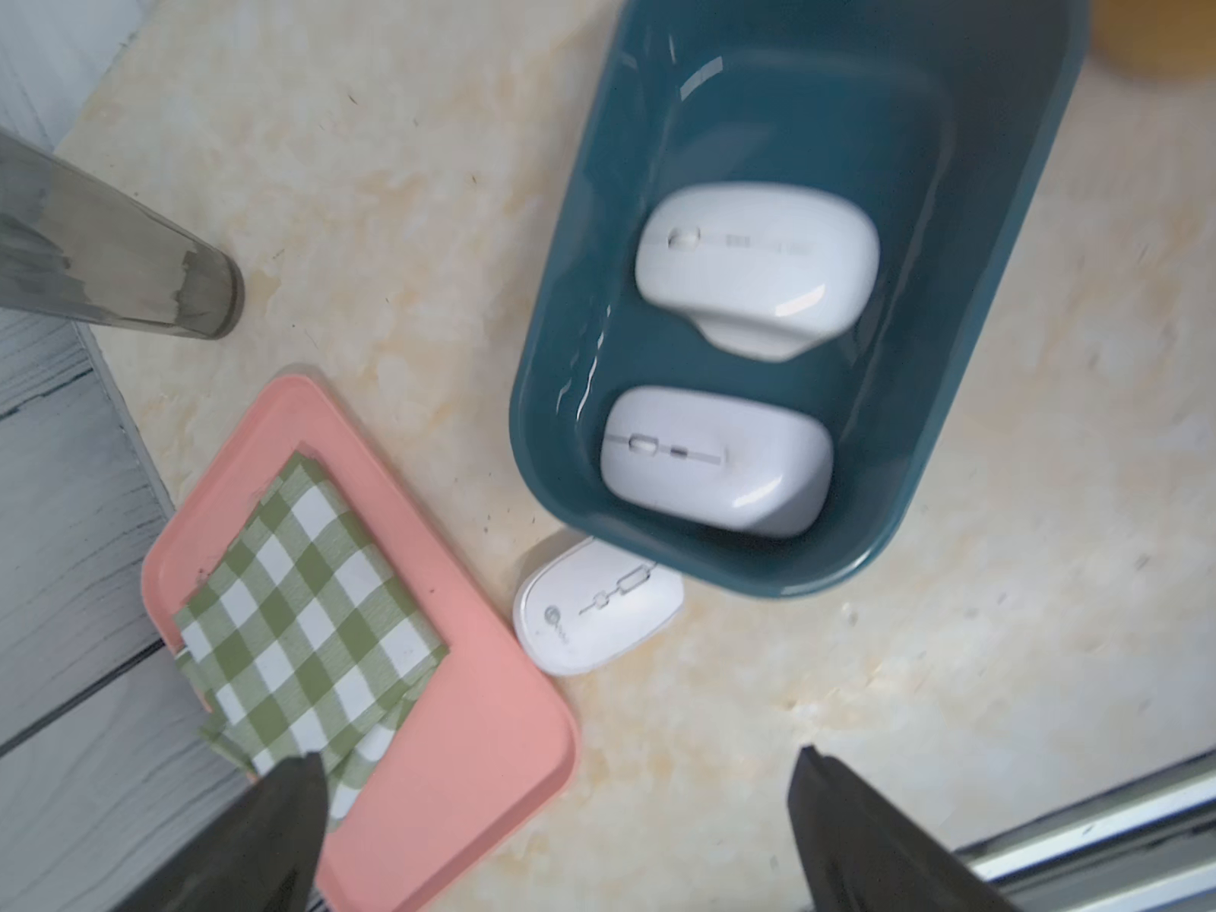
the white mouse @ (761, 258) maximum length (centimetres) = 10
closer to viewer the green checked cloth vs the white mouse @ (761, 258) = white mouse
